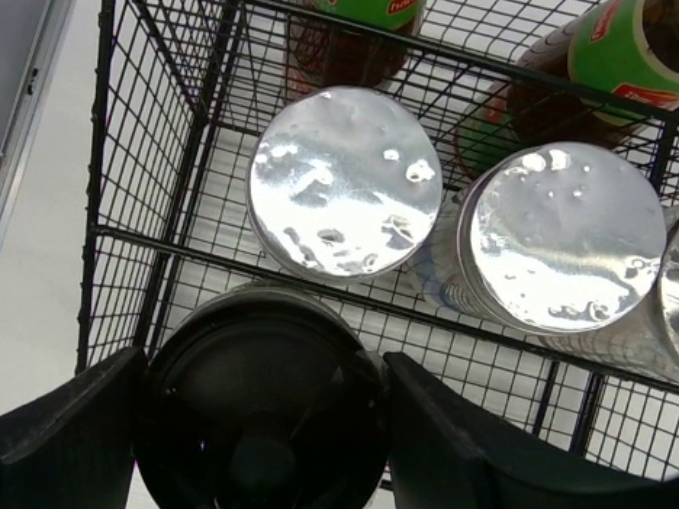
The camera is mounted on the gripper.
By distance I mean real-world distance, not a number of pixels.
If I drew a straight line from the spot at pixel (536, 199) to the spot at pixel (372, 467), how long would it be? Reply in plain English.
Looks like 95 millimetres.
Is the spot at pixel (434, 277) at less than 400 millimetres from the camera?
yes
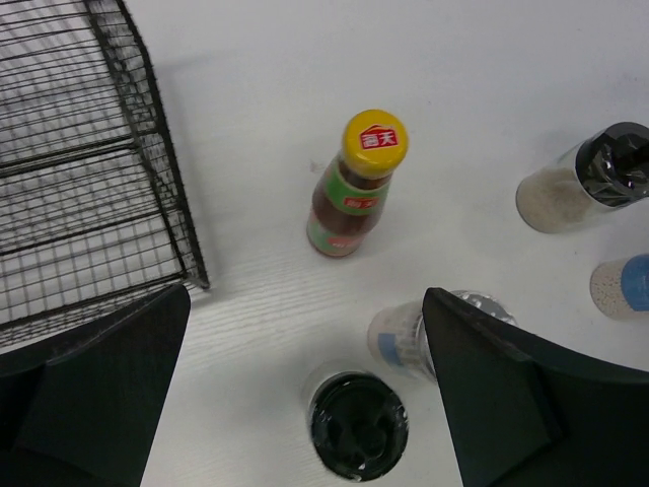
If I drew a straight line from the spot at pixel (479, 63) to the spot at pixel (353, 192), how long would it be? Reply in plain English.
Looks like 308 millimetres.
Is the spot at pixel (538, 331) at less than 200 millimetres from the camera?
no
